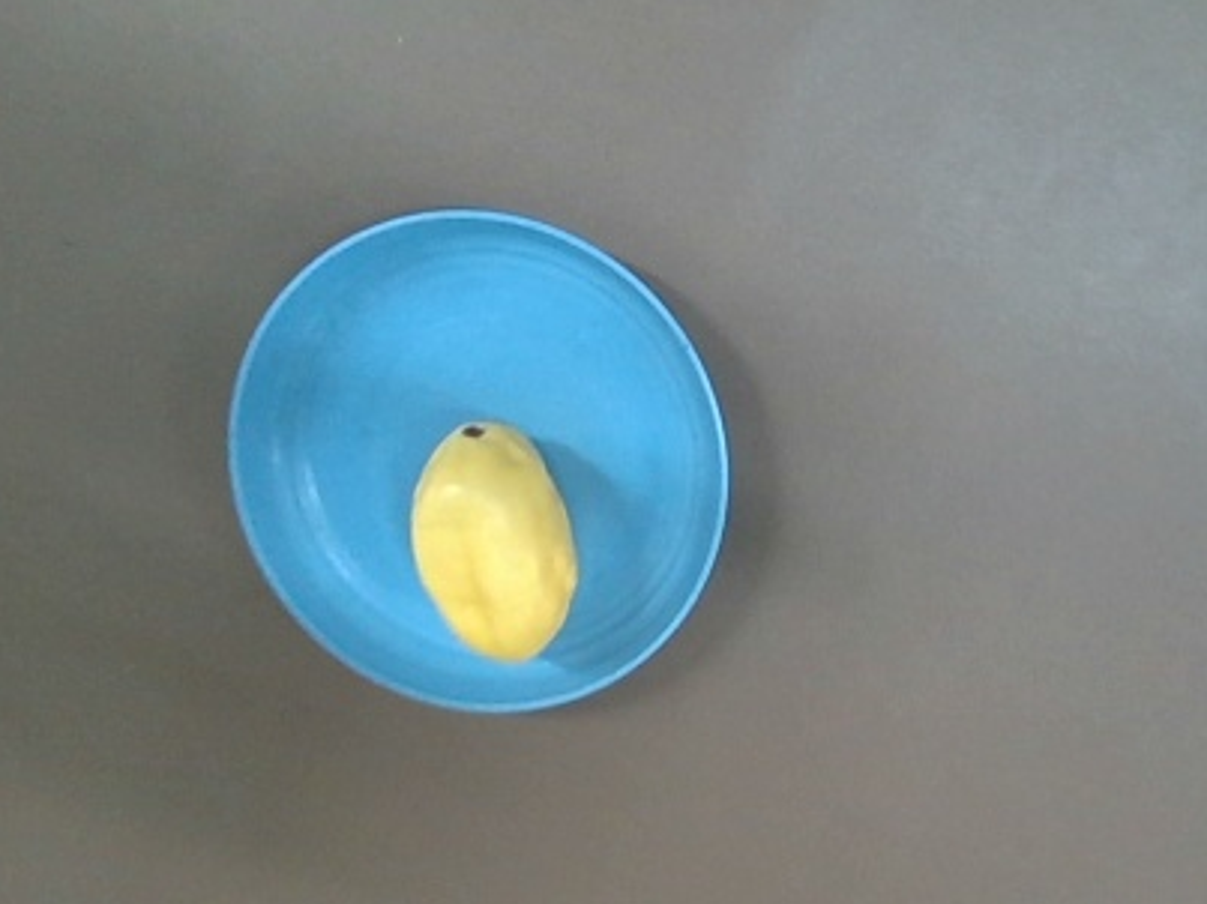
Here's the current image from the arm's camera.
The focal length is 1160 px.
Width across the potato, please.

5.6cm

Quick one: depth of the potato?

41.4cm

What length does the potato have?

8.8cm

